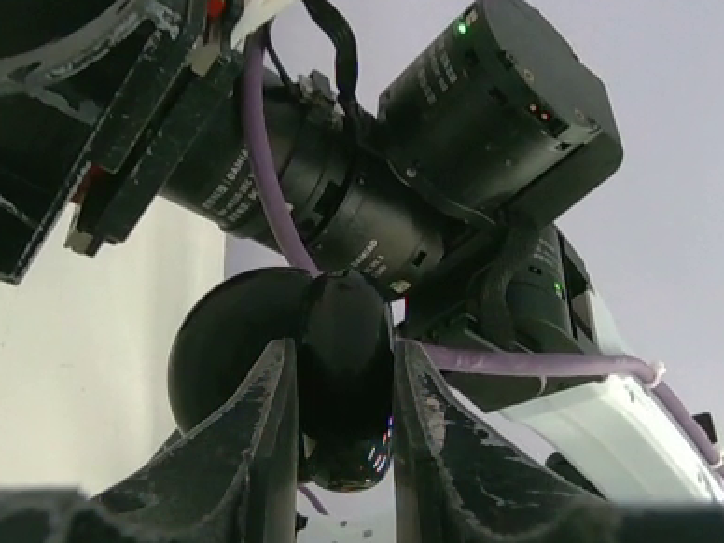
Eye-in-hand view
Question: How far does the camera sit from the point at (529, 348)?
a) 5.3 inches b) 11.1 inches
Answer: b

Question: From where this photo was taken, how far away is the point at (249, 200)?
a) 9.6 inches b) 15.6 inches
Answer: a

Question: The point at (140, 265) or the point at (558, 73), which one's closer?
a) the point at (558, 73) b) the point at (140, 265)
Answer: a

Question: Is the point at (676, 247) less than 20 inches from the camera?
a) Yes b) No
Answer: b

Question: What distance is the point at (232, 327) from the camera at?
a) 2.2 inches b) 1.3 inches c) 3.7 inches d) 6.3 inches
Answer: d

